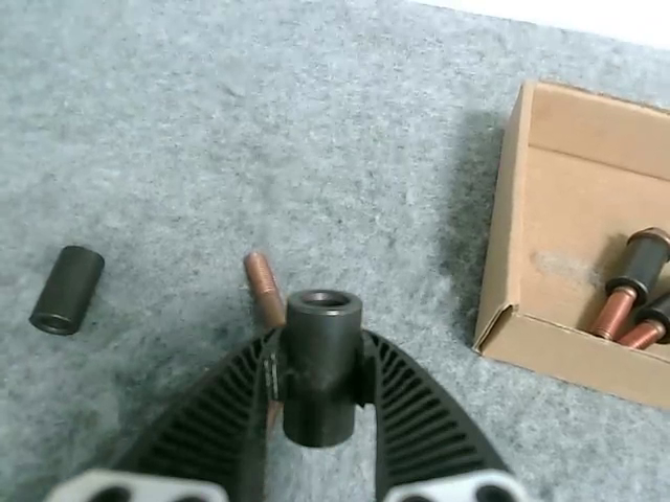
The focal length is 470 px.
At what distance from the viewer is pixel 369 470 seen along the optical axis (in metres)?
0.171

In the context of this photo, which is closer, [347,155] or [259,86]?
[347,155]

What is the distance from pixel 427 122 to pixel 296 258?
13.5 cm

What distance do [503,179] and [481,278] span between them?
0.057m

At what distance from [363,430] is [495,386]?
59mm

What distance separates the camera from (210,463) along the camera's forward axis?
79 mm

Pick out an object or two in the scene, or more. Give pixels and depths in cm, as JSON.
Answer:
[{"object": "upright black sleeve", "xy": [319, 366], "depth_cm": 11.5}]

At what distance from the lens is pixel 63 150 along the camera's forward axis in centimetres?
25.0

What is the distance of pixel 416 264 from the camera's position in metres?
0.228

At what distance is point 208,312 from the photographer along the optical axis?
7.95 inches

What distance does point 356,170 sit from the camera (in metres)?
0.264

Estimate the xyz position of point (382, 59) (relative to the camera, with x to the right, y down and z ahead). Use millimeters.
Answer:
(25, -137, 336)

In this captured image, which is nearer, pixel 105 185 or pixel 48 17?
pixel 105 185

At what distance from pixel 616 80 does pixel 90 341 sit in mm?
381

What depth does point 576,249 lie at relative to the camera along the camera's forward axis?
0.242 metres

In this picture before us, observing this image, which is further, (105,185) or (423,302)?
(105,185)

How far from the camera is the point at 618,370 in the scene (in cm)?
18.2

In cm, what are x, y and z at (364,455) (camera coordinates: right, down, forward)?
(0.6, 7.5, 17.3)
